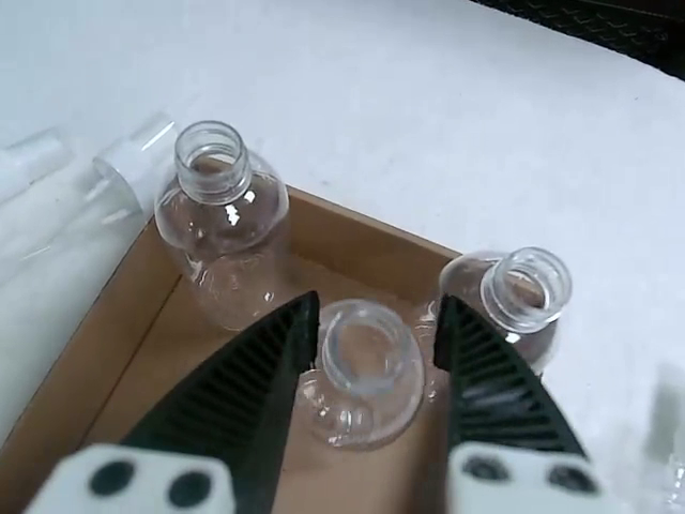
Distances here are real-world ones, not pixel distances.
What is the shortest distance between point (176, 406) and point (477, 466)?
56mm

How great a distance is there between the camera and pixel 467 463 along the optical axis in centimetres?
7.8

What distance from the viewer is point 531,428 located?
8.8 cm

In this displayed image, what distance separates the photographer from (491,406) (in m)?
0.094

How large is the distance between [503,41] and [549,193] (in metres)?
0.140

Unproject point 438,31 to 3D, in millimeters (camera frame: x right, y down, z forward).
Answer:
(67, -171, 368)

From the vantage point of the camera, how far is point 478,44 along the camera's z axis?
36.6cm

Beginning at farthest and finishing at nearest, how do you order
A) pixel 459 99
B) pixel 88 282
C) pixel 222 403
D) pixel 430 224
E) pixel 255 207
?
pixel 459 99 > pixel 430 224 > pixel 88 282 > pixel 255 207 > pixel 222 403

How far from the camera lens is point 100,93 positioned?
292mm

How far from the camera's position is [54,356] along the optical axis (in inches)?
8.43

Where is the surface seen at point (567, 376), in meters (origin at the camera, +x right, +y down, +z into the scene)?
(0.112, 0.061, 0.249)

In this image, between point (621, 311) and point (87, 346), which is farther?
point (621, 311)

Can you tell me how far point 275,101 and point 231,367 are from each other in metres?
0.242

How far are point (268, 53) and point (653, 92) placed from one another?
0.939 ft

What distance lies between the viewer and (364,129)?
1.023 ft

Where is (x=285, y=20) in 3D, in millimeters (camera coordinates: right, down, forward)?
(-47, -171, 350)

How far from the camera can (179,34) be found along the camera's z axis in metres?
0.327

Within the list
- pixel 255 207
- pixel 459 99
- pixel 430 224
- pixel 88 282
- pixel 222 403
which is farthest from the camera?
pixel 459 99

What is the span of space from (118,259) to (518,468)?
0.216 metres

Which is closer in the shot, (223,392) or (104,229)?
(223,392)

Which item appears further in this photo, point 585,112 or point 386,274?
point 585,112

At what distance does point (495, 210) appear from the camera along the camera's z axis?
29.5 centimetres

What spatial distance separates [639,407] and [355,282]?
0.157 meters
